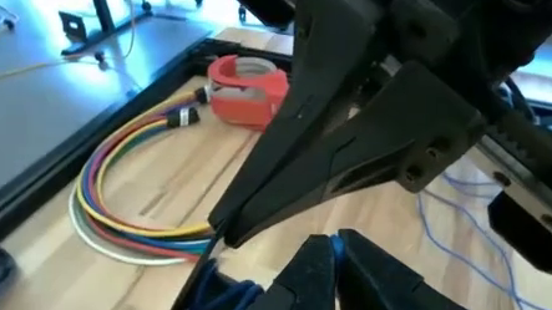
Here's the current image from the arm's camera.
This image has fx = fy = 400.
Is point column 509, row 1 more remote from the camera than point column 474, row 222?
No
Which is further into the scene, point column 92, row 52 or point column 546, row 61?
Point column 92, row 52
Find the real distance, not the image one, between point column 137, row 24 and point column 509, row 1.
348.6 centimetres
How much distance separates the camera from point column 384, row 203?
41.2 centimetres
